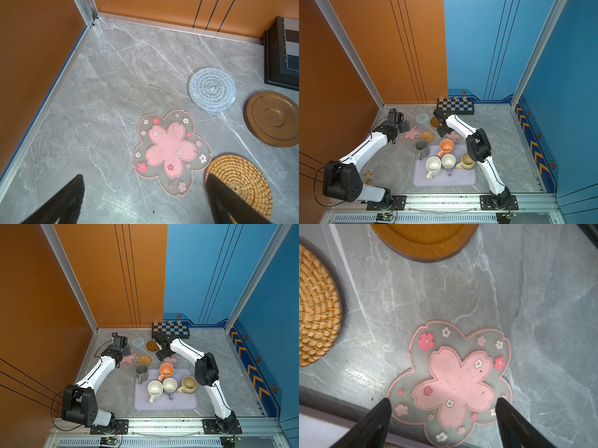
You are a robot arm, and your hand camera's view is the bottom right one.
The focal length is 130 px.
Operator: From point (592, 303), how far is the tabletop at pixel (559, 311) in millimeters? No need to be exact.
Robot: 49
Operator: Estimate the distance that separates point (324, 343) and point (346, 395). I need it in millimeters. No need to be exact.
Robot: 58
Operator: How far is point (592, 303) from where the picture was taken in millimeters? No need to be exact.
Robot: 168
